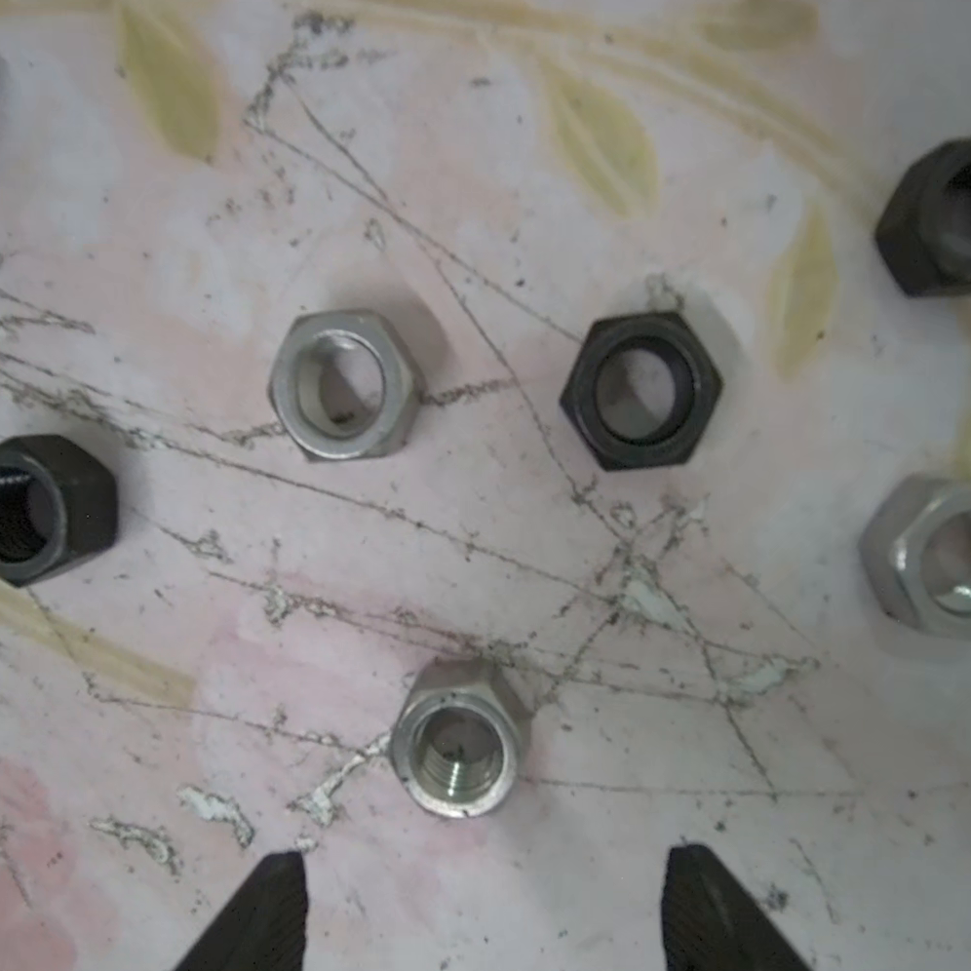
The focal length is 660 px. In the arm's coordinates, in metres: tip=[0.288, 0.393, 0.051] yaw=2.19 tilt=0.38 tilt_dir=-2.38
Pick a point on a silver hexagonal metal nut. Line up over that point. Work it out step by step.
Silver hexagonal metal nut: pixel (459, 737)
Spot straight below the gripper: (490, 806)
Offset right in the image ≈ -0.006 m
Offset up in the image ≈ 0.008 m
Image right, in the arm's axes = (cos(yaw), sin(yaw)) = (cos(2.19), sin(2.19)) = (-0.580, 0.814)
Image up, in the arm's axes = (-sin(yaw), cos(yaw)) = (-0.814, -0.580)
Move = offset right × image right + offset up × image up = -0.006 × (-0.580, 0.814) + 0.008 × (-0.814, -0.580) = (-0.003, -0.010) m
Goal = tip + move = (0.288, 0.393) + (-0.003, -0.010) = (0.285, 0.383) m
Distance to move = √((-0.003)² + (-0.010)²) = 0.010 m
Lined up before moving (within 0.02 m)? 0.010 < 0.02, so yes
